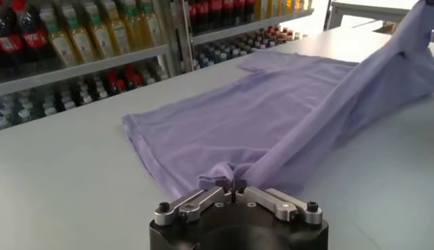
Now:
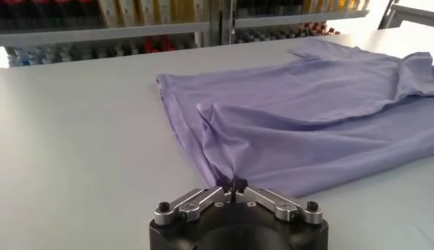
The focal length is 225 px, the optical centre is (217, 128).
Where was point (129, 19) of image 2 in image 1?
[88, 55]
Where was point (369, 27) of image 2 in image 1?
[317, 23]
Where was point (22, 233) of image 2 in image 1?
out of view
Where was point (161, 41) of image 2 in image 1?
[124, 69]
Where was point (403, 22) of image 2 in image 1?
[344, 16]
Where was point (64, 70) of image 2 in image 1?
[28, 130]
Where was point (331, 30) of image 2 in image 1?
[285, 30]
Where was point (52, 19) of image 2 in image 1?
[5, 69]
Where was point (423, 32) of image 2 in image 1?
[358, 29]
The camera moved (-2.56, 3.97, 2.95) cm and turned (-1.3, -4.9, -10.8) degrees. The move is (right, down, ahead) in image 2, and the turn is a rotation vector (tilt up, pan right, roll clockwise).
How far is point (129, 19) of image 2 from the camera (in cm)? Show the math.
In image 1: (88, 55)
Lens distortion: small
Corrected for the turn = (88, 55) rotated by (1.3, 4.9, 10.8) degrees = (127, 32)
Disparity in y = 32 - 19 = 13 px
Pixels from centre = 32 - 128 = -96 px
Depth = (focal length × move down - pixels from centre × move ahead) / disparity = (225 × 3.97 - (-96) × 2.95) / 13 = (893.25 - (-283.2)) / 13 = 1176.45 / 13 = 90.5 cm
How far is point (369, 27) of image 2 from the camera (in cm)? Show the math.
In image 1: (317, 23)
Lens distortion: small
Corrected for the turn = (317, 23) rotated by (1.3, 4.9, 10.8) degrees = (362, 35)
Disparity in y = 35 - 27 = 8 px, too small to triangulate
Depth by eye ≈ 174.2 cm
